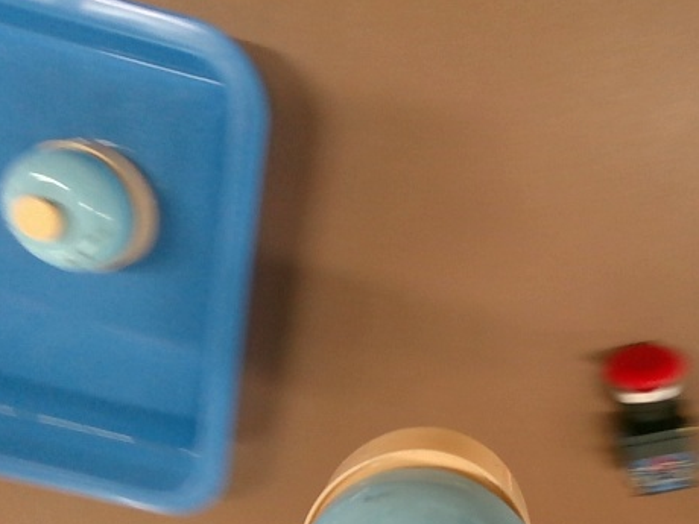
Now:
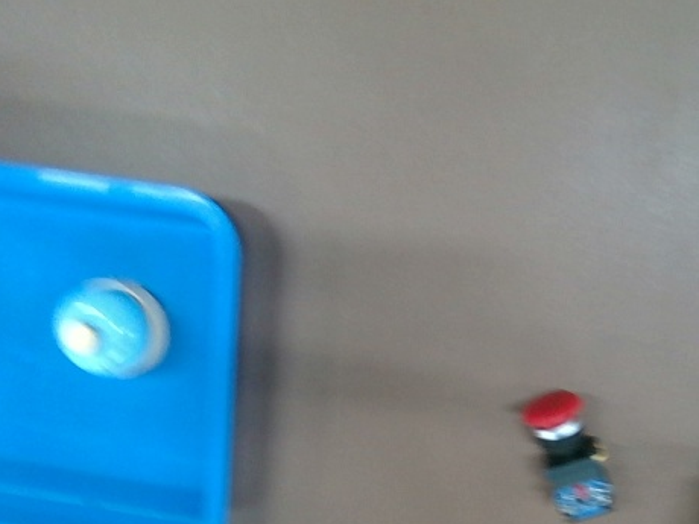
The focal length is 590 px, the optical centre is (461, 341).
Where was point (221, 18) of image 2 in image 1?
out of view
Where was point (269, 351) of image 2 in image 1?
[290, 256]
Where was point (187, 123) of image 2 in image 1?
out of view
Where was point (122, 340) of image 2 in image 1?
[94, 224]
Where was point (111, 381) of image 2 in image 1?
[78, 276]
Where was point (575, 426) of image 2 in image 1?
[668, 392]
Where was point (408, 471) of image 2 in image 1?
[448, 417]
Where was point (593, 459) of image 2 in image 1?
[684, 430]
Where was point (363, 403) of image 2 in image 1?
[405, 332]
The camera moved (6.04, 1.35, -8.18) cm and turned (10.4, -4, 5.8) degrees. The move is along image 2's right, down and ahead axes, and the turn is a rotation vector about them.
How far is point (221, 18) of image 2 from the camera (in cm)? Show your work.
Same point in image 1: out of view, so can't triangulate
Depth ≈ 35.8 cm
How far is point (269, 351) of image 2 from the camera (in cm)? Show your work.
Same point in image 1: (290, 256)
Lens distortion: small
Without the rotation = (290, 256) rotated by (-10.4, 4, -5.8) degrees = (333, 379)
Parallax in x = 333 - 269 = 64 px
Pixels from centre = 333 - 461 = -128 px
Depth = (focal length × move right - pixels from centre × move ahead) / parallax = (590 × 6.04 - (-128) × (-8.18)) / 64 = (3563.6 - 1047.04) / 64 = 2516.56 / 64 = 39.3 cm
